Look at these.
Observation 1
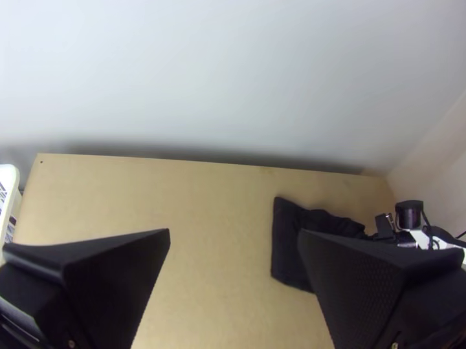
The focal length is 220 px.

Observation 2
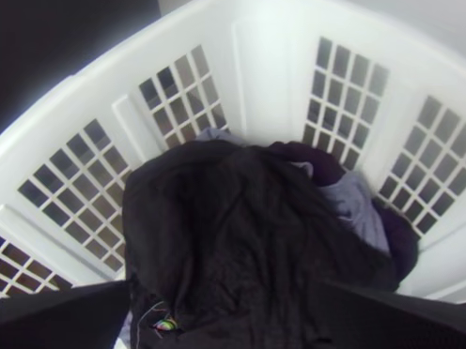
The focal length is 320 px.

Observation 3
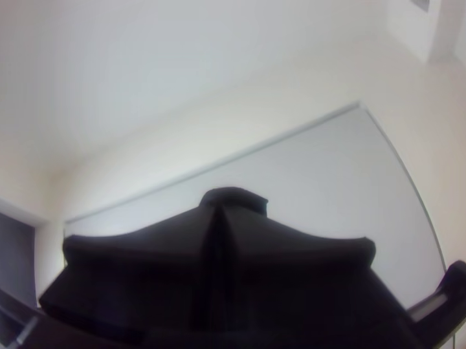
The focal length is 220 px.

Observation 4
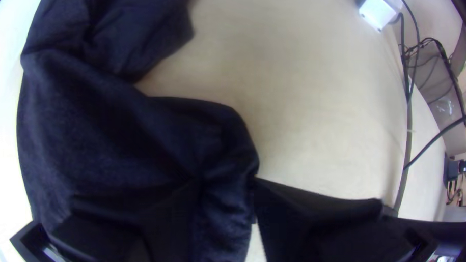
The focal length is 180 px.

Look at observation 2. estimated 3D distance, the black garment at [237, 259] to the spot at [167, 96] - 18 cm
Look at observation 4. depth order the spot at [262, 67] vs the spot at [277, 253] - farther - the spot at [262, 67]
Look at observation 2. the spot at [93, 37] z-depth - 77 cm
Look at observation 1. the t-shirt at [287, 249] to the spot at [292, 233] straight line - 4 cm
